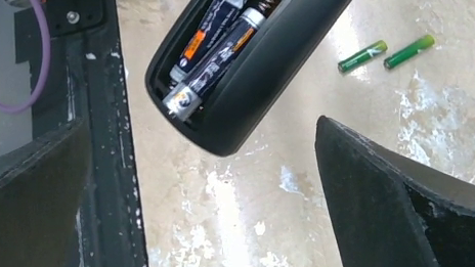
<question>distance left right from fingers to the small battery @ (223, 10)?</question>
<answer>0.7 centimeters to the right</answer>
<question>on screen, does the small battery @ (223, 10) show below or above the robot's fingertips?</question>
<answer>above</answer>
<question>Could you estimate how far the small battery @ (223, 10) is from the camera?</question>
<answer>13.1 centimeters</answer>
